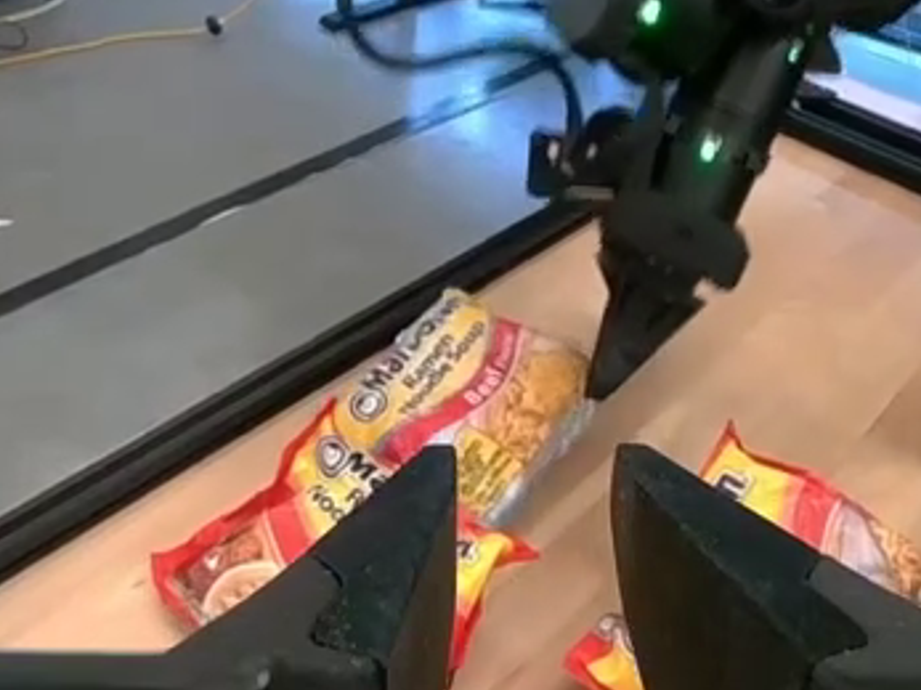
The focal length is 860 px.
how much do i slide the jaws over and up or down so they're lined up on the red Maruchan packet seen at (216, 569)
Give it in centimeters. 11.7 centimetres left; 17.9 centimetres down
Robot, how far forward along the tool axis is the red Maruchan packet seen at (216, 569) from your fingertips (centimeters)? 22.8 centimetres
